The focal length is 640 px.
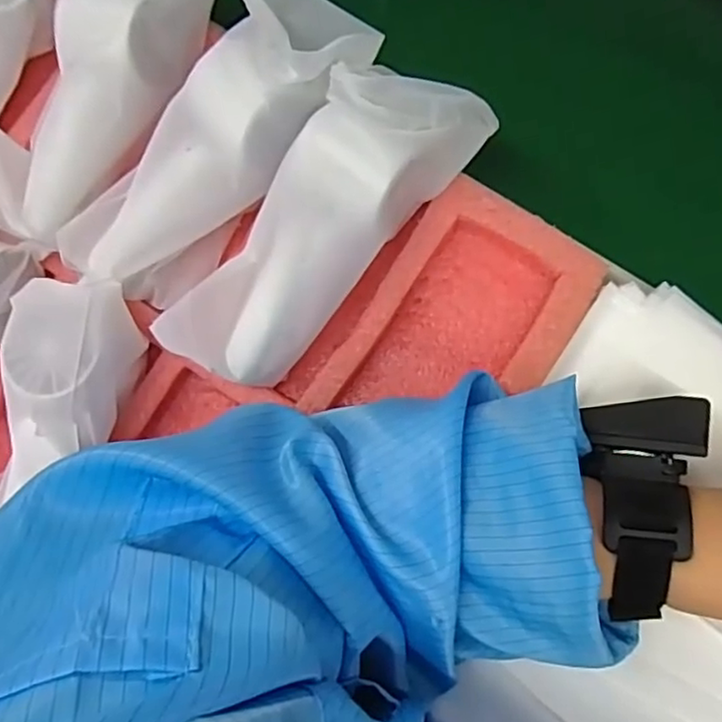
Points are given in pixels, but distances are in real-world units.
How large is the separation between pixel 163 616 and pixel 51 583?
9.0 centimetres

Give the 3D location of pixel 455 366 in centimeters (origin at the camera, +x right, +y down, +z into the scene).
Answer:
(5.4, 0.3, 36.4)

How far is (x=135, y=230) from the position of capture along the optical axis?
0.343 m

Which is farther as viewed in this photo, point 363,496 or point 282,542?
point 363,496

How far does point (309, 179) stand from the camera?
1.048 feet

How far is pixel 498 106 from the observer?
0.405m

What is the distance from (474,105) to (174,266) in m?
0.187

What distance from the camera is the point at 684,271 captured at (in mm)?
383

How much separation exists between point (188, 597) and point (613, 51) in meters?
0.388

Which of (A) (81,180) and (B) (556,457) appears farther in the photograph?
(A) (81,180)

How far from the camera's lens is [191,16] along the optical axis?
0.362 meters

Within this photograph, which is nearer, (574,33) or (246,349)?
(246,349)

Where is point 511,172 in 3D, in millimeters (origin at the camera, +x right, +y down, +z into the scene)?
(97, -122, 407)

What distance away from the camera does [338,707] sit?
8.04 inches

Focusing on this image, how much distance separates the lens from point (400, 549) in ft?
0.872

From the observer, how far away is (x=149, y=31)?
0.346m

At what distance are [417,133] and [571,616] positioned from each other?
230 mm

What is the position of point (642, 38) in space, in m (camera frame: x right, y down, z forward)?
(0.173, -0.199, 0.383)

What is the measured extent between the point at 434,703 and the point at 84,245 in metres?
0.300

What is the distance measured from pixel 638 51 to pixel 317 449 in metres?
0.315

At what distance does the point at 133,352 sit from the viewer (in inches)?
13.81

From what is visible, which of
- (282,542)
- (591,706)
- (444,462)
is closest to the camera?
(282,542)

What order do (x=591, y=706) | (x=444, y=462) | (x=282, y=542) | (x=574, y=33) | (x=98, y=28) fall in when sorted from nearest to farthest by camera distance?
(x=282, y=542)
(x=444, y=462)
(x=591, y=706)
(x=98, y=28)
(x=574, y=33)
